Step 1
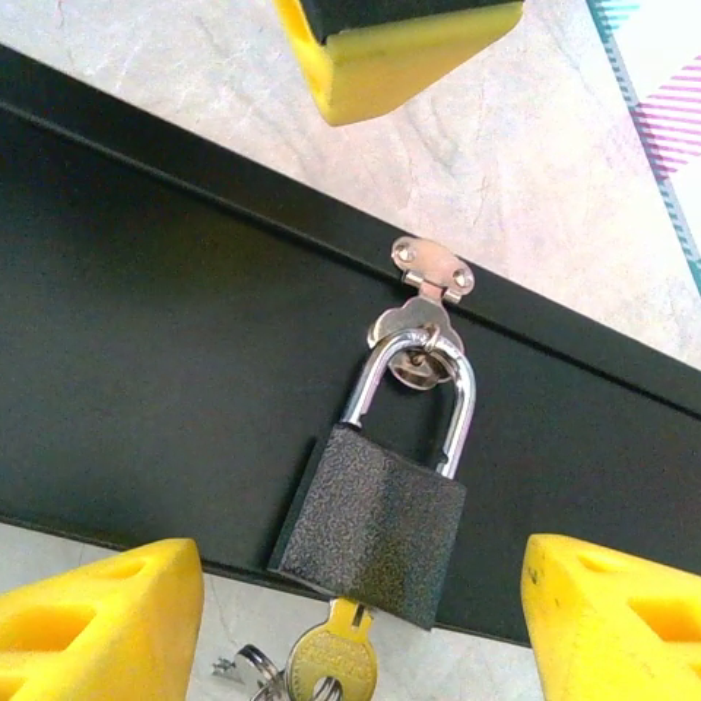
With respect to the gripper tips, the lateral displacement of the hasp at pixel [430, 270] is 0.7 inches right.
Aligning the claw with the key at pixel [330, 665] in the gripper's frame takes 0.2 inches left and 0.9 inches down.
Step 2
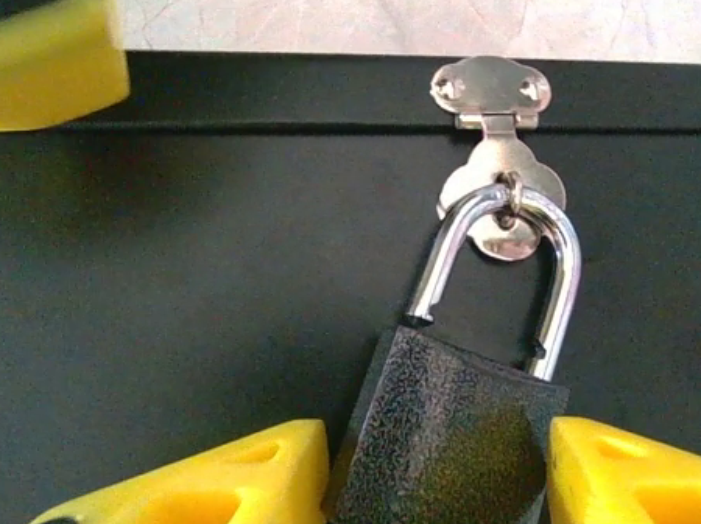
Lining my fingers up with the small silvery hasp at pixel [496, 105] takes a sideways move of 0.4 inches right.
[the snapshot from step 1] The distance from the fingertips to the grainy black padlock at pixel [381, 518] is 0.7 inches.
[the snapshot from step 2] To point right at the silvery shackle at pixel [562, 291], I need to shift 0.8 inches right and 0.7 inches up.
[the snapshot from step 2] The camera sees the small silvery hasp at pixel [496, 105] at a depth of 4.5 inches.
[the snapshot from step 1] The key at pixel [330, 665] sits 4.0 inches from the camera.
